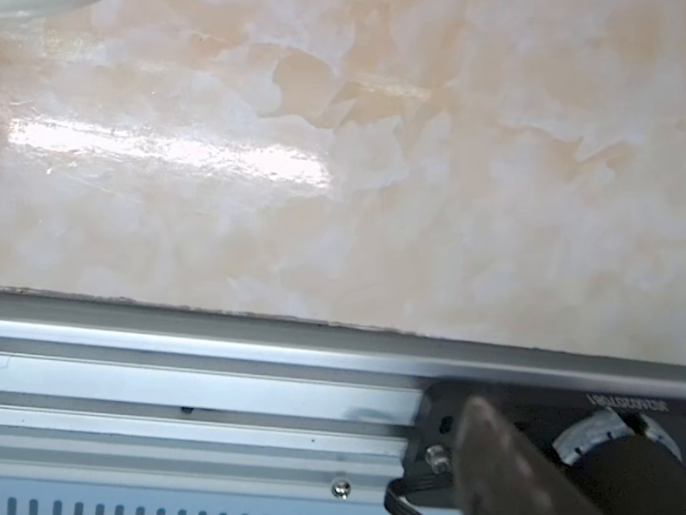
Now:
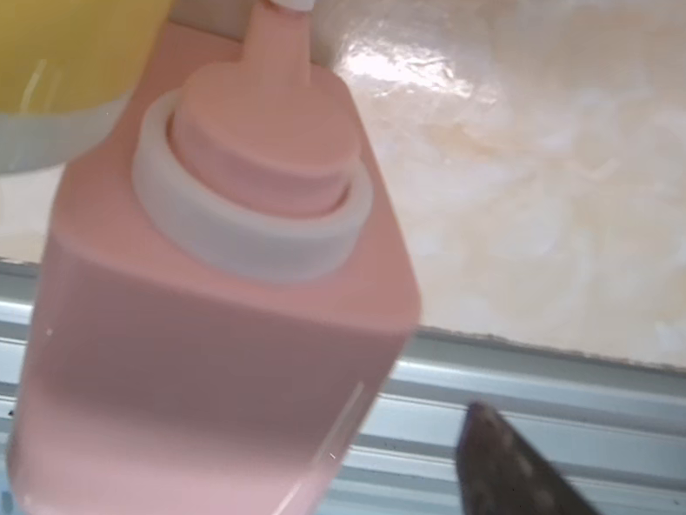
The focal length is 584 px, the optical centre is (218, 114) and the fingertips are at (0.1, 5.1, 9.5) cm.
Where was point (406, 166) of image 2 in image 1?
[27, 174]
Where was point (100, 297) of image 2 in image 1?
out of view
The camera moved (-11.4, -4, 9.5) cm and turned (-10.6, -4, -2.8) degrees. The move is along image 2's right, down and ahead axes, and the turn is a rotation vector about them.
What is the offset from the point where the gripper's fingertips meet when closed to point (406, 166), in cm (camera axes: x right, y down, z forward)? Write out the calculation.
In image 1: (27, 174)
Lens distortion: small
With the camera's turn undone = (27, 174) rotated by (10.6, 4, 2.8) degrees = (71, 57)
Shift in x = 71 - 406 = -335 px
Pixels from centre = 71 - 218 = -147 px
Depth = (focal length × move right - pixels from centre × move ahead) / shift = (584 × (-11.4) - (-147) × 9.5) / (-335) = (-6657.6 - (-1396.5)) / (-335) = -5261.1 / (-335) = 15.7 cm
Right of the camera = (x - centre x) × depth / focal length = (406 - 218) × 15.7 / 584 = 5.1 cm
Down from the camera = (y - centre y) × depth / focal length = (166 - 114) × 15.7 / 584 = 1.4 cm
Offset = (right, down, depth) - fingertips = (5.1, 1.4, 15.7) - (0.1, 5.1, 9.5) = (5.0, -3.7, 6.2) cm
Between the fingers? no
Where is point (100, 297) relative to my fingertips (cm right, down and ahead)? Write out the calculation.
In image 1: out of view, so can't triangulate
Depth ≈ 7.6 cm
Right of the camera ≈ -1.5 cm
Down from the camera ≈ 2.2 cm
Offset = (right, down, depth) - fingertips = (-1.5, 2.2, 7.6) - (0.1, 5.1, 9.5) = (-1.6, -2.9, -1.9) cm
Between the fingers? no
